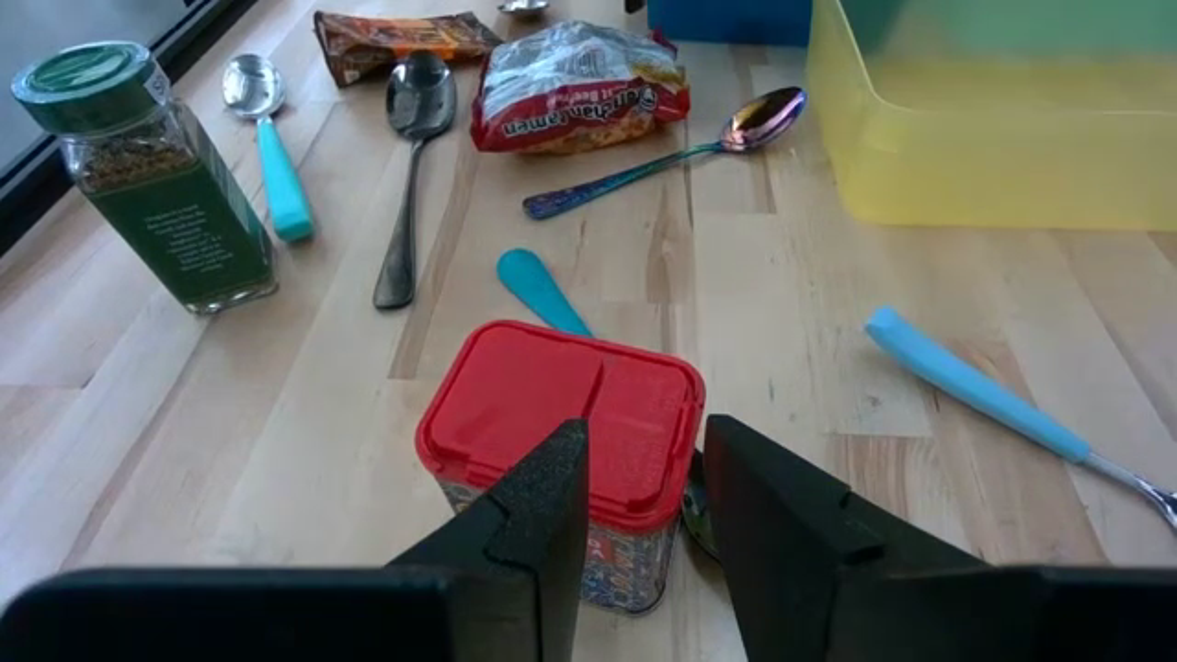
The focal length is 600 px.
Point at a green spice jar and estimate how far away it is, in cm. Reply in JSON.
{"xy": [144, 166], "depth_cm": 22.2}
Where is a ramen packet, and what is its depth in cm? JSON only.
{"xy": [582, 89], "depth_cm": 31.1}
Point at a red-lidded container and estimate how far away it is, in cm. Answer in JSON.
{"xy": [534, 377], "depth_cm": 15.0}
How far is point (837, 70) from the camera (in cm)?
30.9
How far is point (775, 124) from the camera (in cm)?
33.2
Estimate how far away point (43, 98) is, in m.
0.198
